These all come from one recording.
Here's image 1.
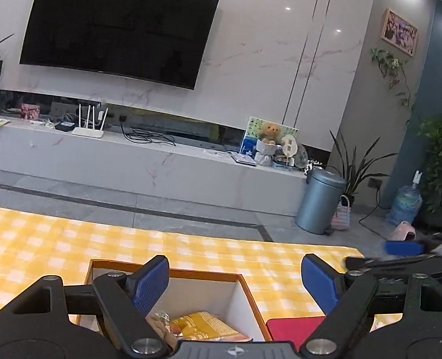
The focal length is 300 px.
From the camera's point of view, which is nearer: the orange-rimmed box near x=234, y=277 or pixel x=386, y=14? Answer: the orange-rimmed box near x=234, y=277
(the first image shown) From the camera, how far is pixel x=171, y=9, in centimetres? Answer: 153 centimeters
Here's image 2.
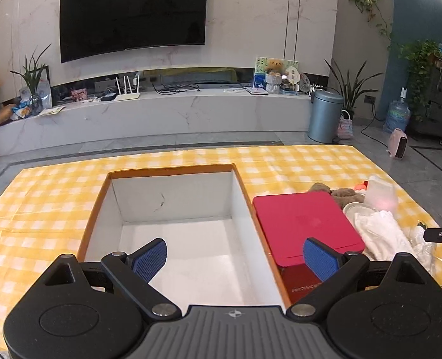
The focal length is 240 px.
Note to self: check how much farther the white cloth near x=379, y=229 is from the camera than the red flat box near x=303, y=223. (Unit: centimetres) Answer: 5 centimeters
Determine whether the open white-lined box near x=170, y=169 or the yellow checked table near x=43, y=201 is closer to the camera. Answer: the open white-lined box
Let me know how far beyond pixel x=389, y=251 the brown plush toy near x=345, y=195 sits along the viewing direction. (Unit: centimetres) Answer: 13 centimeters
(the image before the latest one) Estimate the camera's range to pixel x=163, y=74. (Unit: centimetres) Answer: 167 centimeters
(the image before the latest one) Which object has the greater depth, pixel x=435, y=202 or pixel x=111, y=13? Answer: pixel x=435, y=202
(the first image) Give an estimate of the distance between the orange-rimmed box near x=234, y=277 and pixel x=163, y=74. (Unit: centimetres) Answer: 153 centimeters
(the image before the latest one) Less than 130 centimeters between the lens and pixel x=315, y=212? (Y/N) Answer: N
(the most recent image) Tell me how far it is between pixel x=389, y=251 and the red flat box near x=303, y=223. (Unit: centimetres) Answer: 15 centimeters
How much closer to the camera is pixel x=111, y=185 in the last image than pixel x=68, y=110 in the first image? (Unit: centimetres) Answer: 133 centimeters
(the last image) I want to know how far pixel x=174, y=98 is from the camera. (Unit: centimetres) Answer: 160 centimeters
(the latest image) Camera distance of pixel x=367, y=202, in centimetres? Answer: 38 centimeters
